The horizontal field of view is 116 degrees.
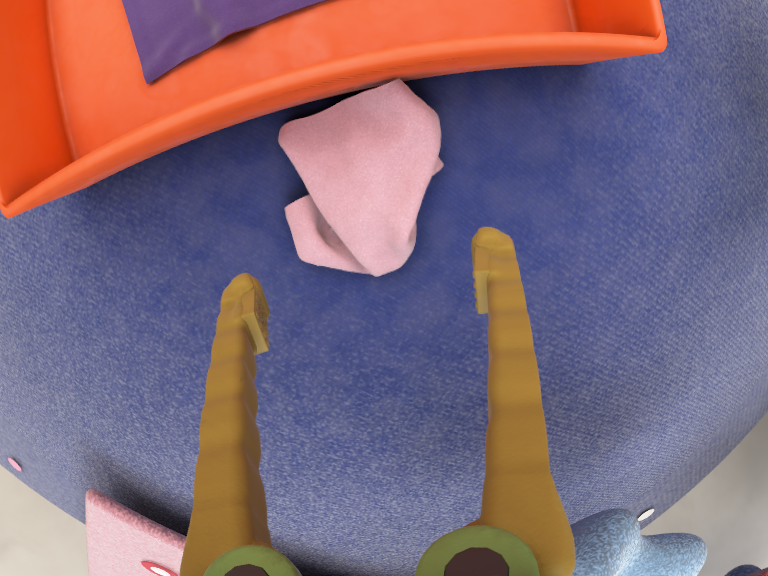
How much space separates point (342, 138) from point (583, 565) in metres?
0.516

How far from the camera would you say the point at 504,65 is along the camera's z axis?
0.301 metres

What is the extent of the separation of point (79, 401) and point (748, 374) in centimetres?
137.4

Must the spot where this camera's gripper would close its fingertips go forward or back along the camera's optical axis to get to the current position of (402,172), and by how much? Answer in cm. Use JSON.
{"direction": "forward", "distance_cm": 15.9}

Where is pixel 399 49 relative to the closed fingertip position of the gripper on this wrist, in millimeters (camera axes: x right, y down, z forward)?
(18, -145, 34)

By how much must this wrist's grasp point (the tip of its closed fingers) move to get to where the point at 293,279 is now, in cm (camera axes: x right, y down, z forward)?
(-9.5, -0.3, 24.9)

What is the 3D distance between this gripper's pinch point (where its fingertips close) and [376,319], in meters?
0.279

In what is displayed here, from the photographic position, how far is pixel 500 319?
104 mm

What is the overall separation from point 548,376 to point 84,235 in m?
0.669

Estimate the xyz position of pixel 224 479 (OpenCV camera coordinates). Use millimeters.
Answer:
(-33, 40, 67)

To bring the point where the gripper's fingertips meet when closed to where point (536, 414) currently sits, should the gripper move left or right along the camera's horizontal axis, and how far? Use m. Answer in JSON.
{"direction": "right", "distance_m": 0.039}

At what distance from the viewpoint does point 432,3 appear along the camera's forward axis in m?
0.294

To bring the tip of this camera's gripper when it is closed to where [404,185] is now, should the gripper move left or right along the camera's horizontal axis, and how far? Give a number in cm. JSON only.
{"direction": "right", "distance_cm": 2.7}

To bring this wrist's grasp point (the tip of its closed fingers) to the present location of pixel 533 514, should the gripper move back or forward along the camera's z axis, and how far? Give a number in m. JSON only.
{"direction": "back", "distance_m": 0.123}

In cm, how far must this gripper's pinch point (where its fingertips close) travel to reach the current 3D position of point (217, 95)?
16.6

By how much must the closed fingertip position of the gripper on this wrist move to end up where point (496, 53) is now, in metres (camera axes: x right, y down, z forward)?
(0.086, -0.155, 0.046)

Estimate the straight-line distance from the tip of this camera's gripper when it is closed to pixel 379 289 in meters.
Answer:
0.259

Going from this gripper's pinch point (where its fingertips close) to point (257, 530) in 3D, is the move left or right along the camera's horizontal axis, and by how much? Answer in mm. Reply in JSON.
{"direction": "left", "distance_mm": 17}

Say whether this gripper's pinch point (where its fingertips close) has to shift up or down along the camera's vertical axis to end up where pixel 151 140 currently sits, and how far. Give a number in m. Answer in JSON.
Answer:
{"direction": "up", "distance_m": 0.102}

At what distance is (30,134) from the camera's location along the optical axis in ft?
0.839
